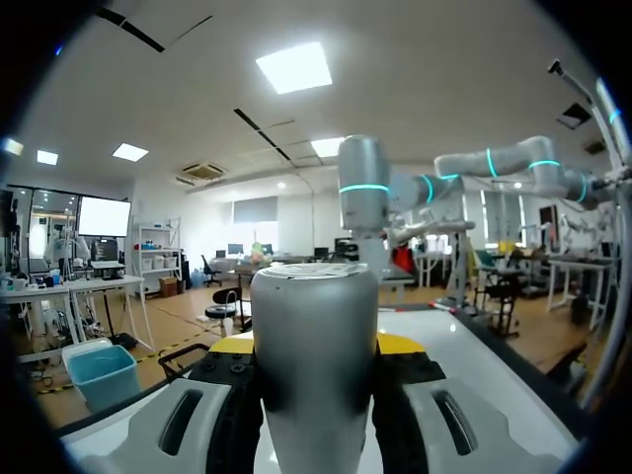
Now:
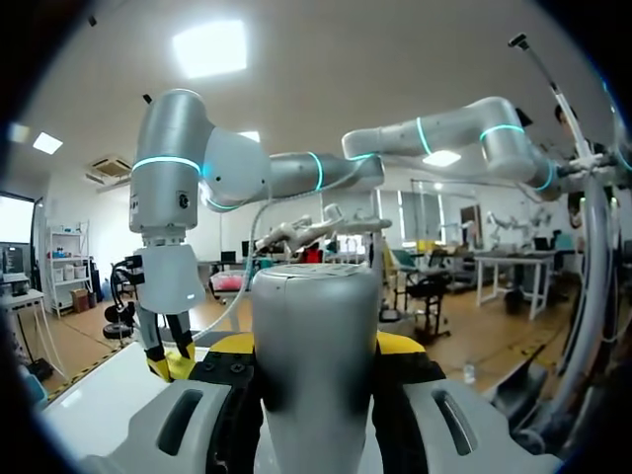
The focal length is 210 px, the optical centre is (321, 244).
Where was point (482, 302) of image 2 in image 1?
[552, 308]
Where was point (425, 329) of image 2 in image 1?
[497, 328]
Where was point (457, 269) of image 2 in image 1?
[534, 272]
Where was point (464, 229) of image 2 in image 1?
[543, 231]
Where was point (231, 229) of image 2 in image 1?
[322, 227]
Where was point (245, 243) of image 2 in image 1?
[337, 240]
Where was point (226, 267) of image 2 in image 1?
[319, 262]
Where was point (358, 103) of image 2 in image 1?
[437, 108]
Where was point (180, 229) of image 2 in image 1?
[367, 231]
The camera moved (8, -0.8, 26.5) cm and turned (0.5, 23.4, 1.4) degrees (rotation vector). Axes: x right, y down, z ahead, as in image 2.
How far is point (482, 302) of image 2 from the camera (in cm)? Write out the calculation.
In image 1: (552, 308)
Lens distortion: too large to triangulate
Depth ≈ 234.4 cm
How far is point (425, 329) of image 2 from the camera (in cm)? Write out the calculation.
In image 1: (497, 328)
Lens distortion: too large to triangulate
Depth ≈ 197.0 cm
